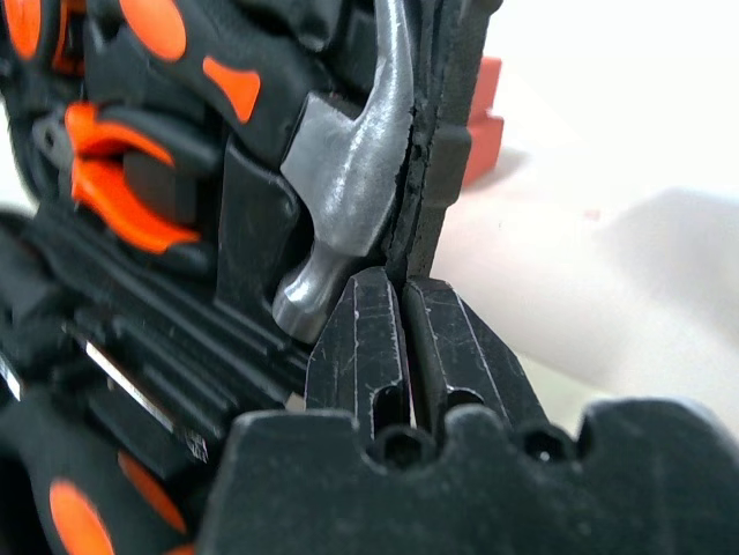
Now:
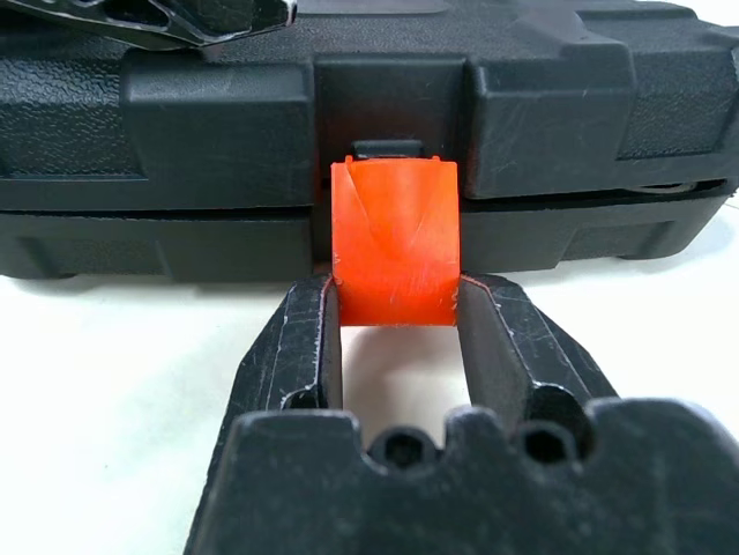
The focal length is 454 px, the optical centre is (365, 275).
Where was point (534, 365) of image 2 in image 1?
on the gripper
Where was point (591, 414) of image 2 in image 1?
on the gripper
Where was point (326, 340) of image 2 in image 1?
on the gripper
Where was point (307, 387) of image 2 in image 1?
on the gripper
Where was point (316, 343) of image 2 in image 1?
on the gripper
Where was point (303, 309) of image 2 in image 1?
on the gripper
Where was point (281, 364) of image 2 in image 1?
on the gripper
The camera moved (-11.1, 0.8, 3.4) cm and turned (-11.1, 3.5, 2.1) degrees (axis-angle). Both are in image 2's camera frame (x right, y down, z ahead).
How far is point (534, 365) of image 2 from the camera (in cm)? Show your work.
In image 1: it moves with the camera, so can't triangulate
Depth ≈ 6.4 cm
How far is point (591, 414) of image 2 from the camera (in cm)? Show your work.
In image 1: it moves with the camera, so can't triangulate
Depth ≈ 5.8 cm
